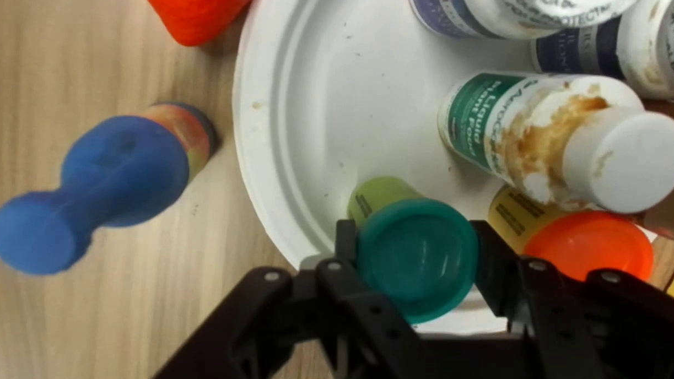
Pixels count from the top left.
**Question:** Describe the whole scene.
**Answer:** A black gripper reaches over a white plate on a wood-grain surface, with its fingers on either side of a teal-lidded container. Several white-capped bottles, one stained brown, and an orange-lidded container are also on or around the plate. A blue object with a rounded body and a narrower neck stands to the left, and part of a red-orange object shows at the top.

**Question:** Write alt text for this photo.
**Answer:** A black gripper around a teal-lidded container on a white plate with assorted bottles.

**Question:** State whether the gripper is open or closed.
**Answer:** Partly open, around a teal-lidded container.

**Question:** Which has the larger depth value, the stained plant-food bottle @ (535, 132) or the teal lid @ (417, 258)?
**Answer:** the teal lid

